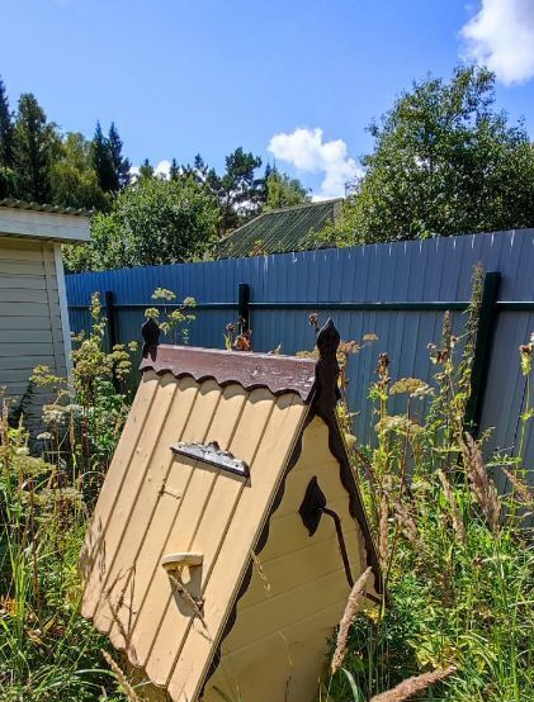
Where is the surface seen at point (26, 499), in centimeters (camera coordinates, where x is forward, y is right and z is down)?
(200, -114, 71)

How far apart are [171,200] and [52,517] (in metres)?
9.64

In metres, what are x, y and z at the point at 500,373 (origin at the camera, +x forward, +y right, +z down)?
(3.00, 1.56, 0.15)

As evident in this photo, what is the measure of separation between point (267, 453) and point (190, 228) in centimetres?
1031

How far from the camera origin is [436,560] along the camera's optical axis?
1.48 m

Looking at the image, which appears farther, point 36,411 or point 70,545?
point 36,411

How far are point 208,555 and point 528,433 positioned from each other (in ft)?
8.04

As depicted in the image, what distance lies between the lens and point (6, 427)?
5.21 ft

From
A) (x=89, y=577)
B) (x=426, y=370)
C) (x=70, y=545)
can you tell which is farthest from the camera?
(x=426, y=370)

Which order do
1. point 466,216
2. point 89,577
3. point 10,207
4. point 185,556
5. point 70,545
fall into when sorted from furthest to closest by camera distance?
point 466,216, point 10,207, point 70,545, point 89,577, point 185,556

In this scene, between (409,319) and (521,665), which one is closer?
(521,665)

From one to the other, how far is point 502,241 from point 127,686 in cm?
313

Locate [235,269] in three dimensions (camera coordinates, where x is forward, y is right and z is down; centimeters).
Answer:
(502, -37, -91)

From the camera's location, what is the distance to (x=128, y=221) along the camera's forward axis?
1060 centimetres

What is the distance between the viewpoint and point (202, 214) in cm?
1083

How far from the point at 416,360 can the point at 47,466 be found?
8.97 ft

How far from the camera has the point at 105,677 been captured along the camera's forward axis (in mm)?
1644

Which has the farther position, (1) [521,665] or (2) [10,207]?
(2) [10,207]

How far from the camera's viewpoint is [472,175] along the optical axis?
958 cm

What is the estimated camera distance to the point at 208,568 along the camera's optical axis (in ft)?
3.83

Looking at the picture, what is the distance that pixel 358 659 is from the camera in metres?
1.45

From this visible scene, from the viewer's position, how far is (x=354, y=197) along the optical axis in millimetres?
11197

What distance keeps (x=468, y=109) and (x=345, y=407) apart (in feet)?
31.8
